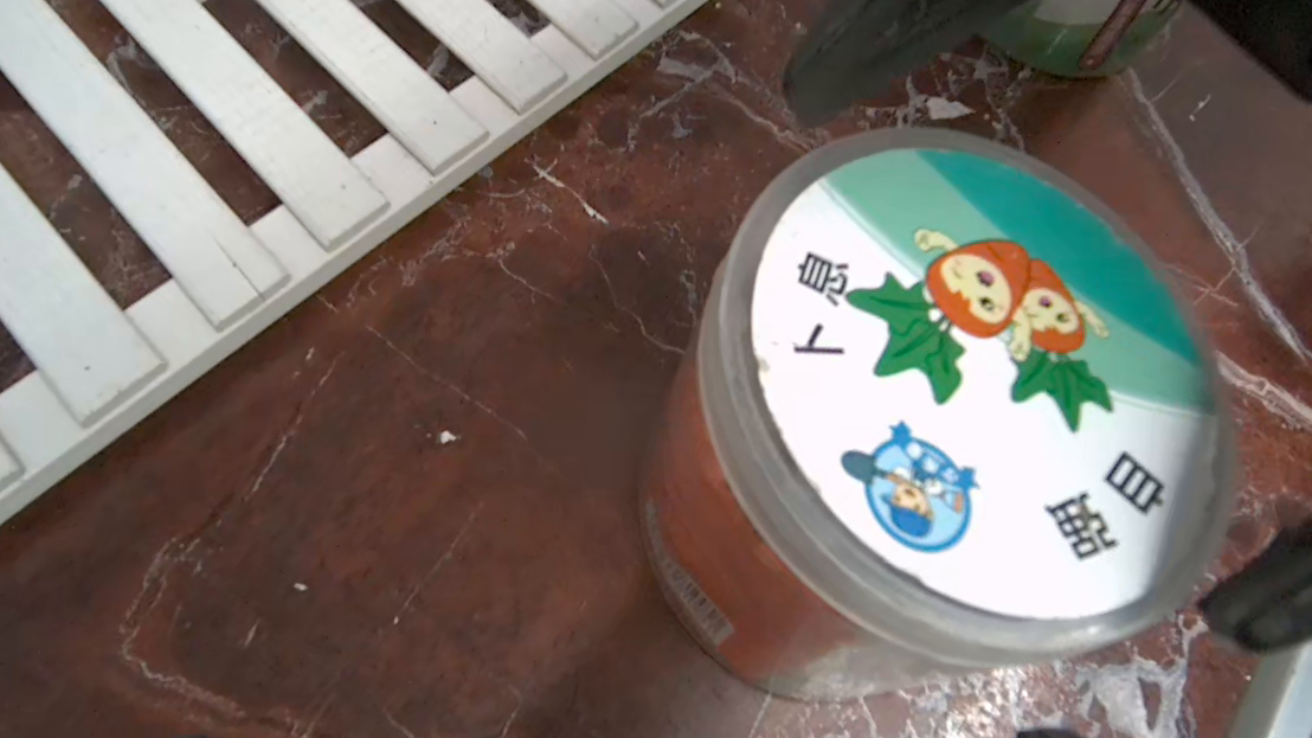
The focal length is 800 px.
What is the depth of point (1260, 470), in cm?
22.3
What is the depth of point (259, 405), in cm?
19.3
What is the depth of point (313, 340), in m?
0.202
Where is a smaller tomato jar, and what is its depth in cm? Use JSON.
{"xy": [937, 487], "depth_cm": 11.2}
